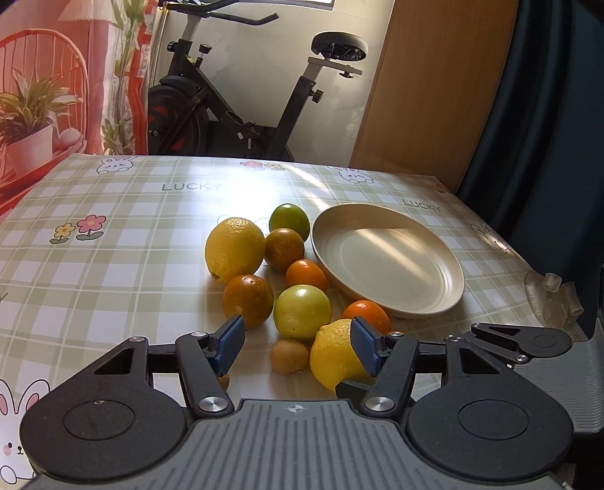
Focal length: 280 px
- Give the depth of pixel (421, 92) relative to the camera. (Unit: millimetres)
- 554 mm, roughly.
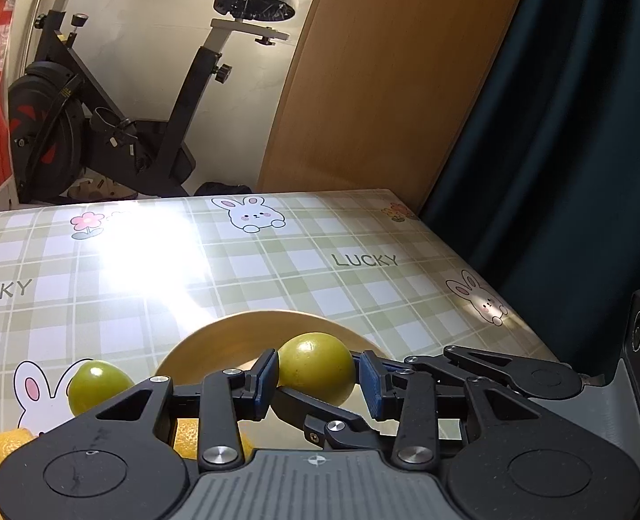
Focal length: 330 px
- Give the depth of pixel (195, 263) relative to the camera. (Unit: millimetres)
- 298 mm, roughly.
